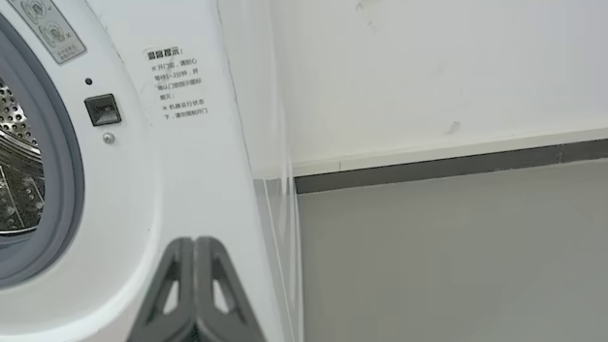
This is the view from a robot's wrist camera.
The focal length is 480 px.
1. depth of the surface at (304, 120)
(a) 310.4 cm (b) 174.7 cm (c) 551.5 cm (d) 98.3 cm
(d) 98.3 cm
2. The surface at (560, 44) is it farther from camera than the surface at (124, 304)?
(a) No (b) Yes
(b) Yes
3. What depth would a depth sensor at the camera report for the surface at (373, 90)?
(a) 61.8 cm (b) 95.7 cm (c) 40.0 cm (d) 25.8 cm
(b) 95.7 cm
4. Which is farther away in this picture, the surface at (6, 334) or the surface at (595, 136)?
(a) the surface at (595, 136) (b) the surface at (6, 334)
(a) the surface at (595, 136)
